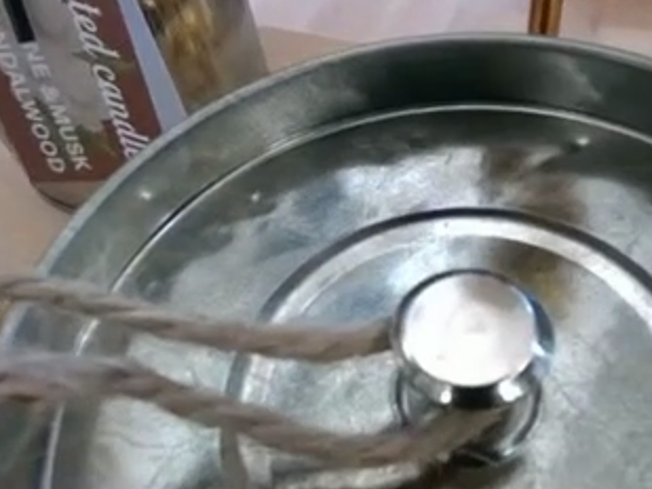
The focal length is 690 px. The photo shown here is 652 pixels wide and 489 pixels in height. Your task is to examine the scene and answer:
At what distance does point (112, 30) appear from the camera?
12.9 cm

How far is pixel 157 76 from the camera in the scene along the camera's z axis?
135mm

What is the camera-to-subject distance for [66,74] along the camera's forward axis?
0.134 m

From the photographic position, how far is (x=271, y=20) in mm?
487

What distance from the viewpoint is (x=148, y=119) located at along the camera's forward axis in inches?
5.39

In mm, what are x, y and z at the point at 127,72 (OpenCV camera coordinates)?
(-37, -32, 133)

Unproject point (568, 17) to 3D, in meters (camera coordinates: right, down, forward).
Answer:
(0.162, -0.151, 0.446)

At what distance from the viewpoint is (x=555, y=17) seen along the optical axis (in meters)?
0.129

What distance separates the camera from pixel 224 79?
17.1cm

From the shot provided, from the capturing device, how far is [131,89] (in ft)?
0.441
